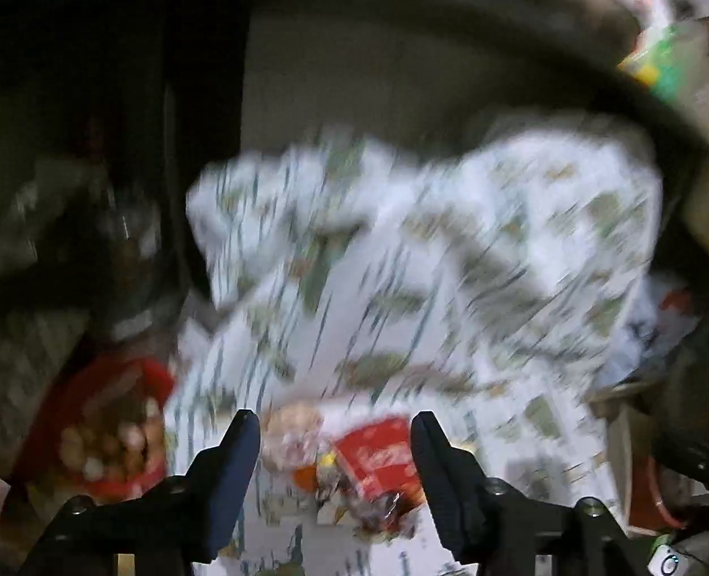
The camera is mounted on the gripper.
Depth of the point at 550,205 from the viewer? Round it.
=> 35cm
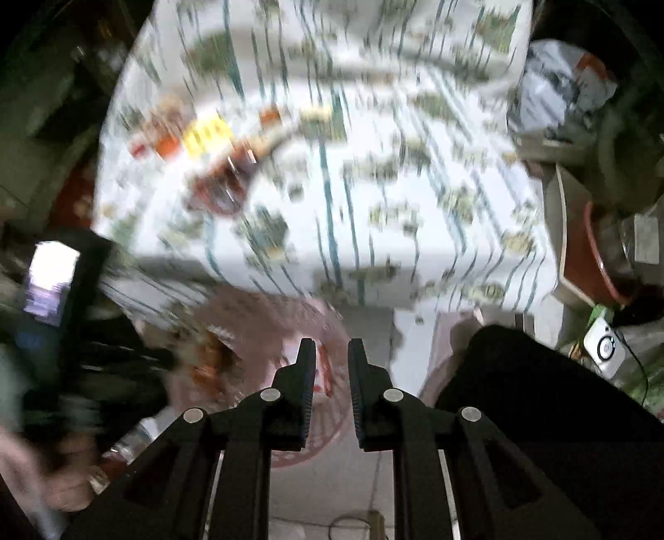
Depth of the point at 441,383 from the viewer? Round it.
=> 39cm
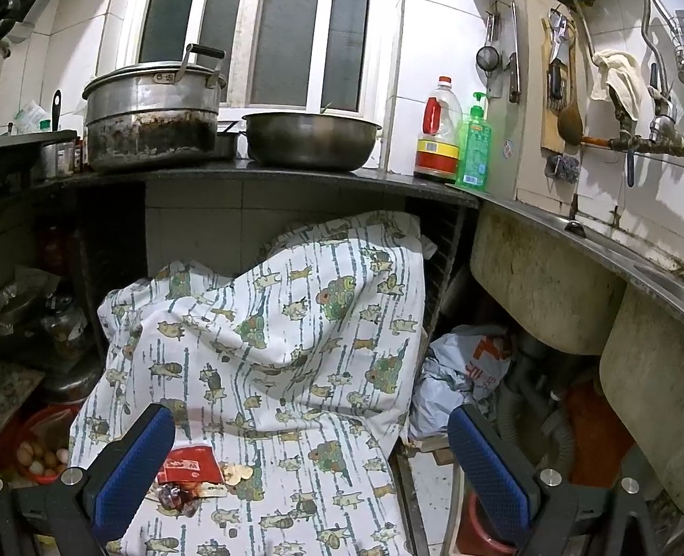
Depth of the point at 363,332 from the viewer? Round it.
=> 59cm
